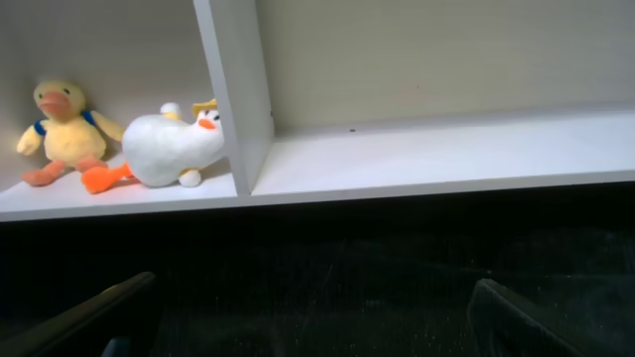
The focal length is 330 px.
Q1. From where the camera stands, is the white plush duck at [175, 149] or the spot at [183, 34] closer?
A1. white plush duck at [175, 149]

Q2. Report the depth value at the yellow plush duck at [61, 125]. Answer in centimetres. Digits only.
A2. 39.9

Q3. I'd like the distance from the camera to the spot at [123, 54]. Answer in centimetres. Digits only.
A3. 42.7

